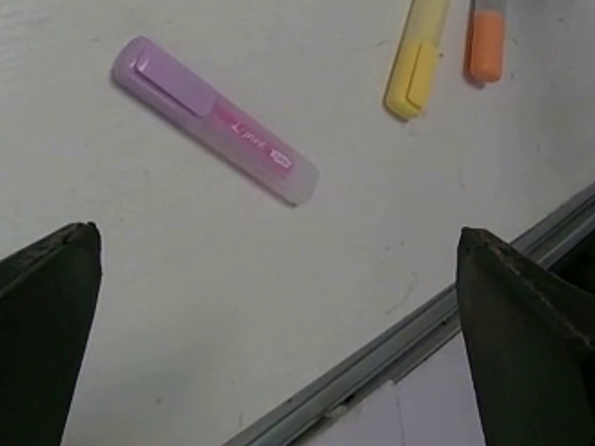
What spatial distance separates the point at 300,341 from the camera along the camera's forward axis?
0.373 m

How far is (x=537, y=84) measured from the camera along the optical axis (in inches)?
20.07

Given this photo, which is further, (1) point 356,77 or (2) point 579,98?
(2) point 579,98

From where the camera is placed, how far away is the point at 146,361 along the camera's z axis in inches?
12.59

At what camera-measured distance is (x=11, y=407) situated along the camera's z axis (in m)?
0.109

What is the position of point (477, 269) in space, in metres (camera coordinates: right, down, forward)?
(0.033, 0.008, 0.131)

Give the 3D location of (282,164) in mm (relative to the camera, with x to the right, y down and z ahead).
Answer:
(-8, -29, 350)

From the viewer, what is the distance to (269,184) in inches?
13.88

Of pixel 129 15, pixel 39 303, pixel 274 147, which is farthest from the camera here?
pixel 274 147

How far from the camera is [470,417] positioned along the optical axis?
45.0 cm

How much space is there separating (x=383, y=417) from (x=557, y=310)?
1.052 feet

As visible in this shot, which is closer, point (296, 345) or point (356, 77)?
point (296, 345)

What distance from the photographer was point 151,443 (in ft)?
1.057

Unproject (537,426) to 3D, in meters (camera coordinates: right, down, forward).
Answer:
(0.033, 0.028, 0.099)

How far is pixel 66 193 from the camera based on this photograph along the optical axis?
11.69 inches

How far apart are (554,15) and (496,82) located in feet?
0.316

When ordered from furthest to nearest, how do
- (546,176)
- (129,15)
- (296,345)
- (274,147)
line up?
(546,176) → (296,345) → (274,147) → (129,15)

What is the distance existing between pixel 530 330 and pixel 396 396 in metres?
0.320

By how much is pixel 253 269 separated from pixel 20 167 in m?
0.122

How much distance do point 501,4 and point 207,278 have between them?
0.909 feet

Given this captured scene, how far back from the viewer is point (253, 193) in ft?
1.166

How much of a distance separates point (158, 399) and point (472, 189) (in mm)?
245

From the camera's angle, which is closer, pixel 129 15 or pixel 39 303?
pixel 39 303
